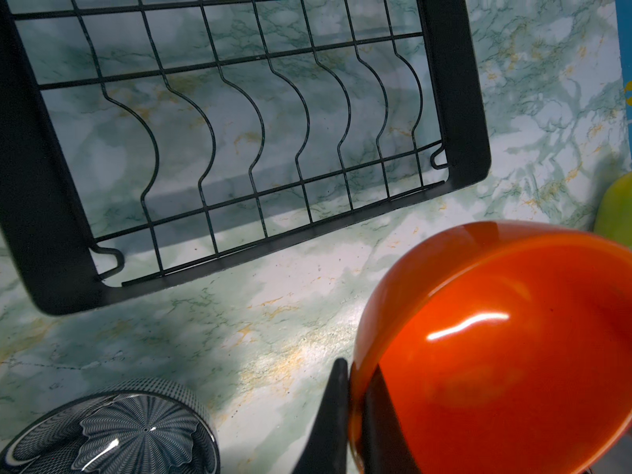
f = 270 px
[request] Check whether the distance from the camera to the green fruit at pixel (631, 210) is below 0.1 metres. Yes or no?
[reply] No
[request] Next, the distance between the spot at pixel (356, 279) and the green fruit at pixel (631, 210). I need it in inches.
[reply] 13.6 inches or so.
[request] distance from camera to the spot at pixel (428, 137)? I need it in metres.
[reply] Close to 0.247 metres.
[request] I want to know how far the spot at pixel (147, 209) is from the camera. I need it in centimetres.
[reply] Maybe 21.3 centimetres.
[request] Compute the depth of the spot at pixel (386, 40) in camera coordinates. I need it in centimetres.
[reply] 22.2 centimetres from the camera.
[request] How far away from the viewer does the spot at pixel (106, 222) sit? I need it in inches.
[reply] Around 8.3 inches.
